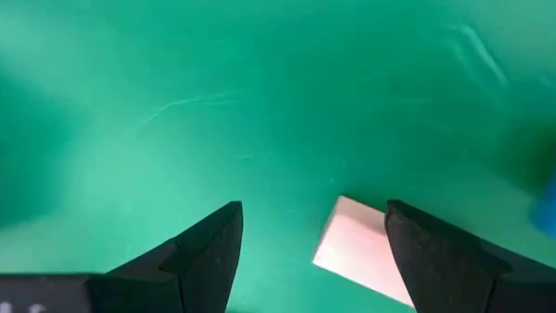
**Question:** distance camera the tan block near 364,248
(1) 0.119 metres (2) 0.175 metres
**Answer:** (1) 0.119 metres

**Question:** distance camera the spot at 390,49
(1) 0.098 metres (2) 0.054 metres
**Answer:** (1) 0.098 metres

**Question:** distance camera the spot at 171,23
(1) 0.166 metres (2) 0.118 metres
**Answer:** (2) 0.118 metres

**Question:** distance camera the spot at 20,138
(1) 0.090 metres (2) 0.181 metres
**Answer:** (2) 0.181 metres

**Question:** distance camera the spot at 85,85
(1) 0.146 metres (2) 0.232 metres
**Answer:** (1) 0.146 metres

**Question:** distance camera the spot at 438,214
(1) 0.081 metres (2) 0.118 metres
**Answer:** (2) 0.118 metres

